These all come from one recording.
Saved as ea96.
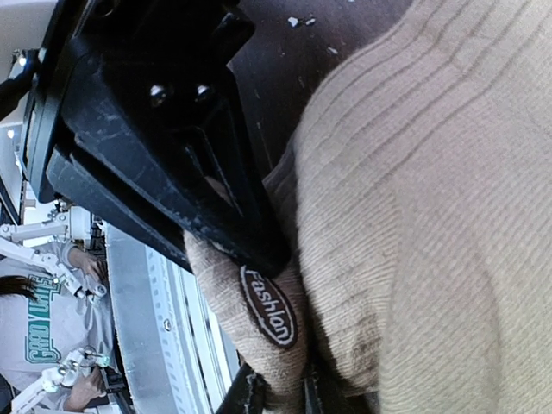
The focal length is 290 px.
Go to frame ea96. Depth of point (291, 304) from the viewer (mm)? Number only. 78
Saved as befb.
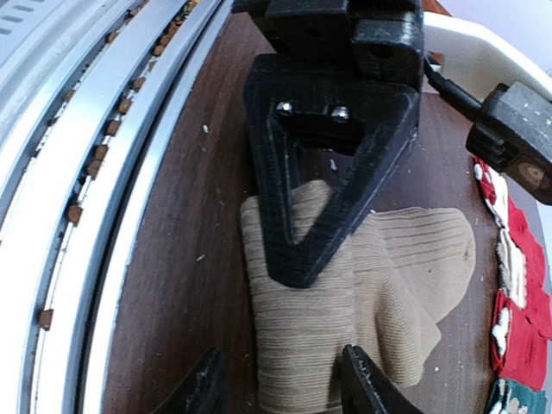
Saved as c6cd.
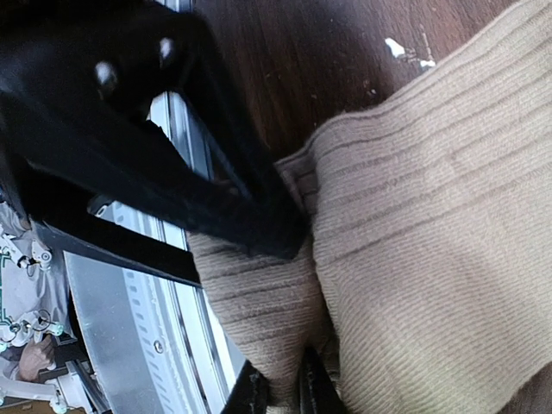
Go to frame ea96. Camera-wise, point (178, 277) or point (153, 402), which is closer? point (178, 277)
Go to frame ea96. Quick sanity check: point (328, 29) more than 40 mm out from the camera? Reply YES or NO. YES.
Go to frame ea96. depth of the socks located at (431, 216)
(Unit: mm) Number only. 60
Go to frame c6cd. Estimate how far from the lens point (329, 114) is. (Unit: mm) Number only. 89
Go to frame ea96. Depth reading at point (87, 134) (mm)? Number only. 64
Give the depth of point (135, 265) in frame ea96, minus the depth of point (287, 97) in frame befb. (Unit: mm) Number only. 198
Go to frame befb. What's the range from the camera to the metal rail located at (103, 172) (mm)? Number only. 107
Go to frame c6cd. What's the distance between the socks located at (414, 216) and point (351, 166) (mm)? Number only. 21
